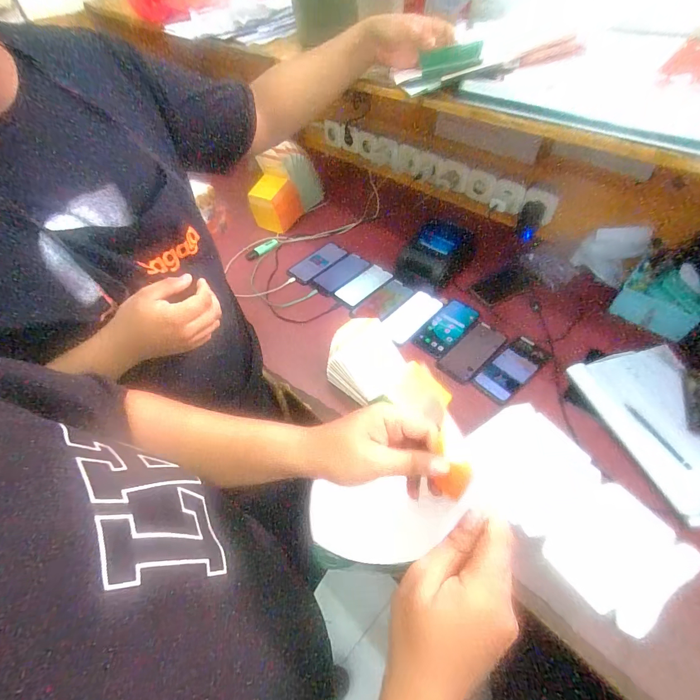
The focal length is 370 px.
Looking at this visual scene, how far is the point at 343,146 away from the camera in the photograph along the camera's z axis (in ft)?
4.187

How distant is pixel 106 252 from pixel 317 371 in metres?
0.479

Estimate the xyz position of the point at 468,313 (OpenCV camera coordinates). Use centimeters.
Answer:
(27.7, -8.7, 86.8)

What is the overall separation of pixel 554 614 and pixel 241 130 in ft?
3.056

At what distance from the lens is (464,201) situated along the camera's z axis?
1.088 m

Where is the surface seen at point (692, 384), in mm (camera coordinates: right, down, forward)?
(654, 64, 717)

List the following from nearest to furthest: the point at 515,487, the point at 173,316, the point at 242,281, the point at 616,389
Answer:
the point at 173,316
the point at 515,487
the point at 616,389
the point at 242,281

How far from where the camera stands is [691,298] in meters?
0.755

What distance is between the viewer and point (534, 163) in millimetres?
910

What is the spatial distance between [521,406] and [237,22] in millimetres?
1191

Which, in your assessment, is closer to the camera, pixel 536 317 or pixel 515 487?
pixel 515 487

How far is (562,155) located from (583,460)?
680mm

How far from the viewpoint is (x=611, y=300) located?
858 mm

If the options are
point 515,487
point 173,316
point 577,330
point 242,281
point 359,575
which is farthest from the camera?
point 359,575

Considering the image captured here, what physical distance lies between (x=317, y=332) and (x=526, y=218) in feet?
2.061

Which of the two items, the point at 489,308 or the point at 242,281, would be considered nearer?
the point at 489,308

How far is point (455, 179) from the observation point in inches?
41.91

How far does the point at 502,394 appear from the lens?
735 millimetres

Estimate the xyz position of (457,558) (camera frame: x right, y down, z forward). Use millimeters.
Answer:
(77, 149, 268)

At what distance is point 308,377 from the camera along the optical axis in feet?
2.726

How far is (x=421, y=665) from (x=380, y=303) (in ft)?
2.422

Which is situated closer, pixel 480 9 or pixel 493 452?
pixel 493 452

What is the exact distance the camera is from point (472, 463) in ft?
2.093
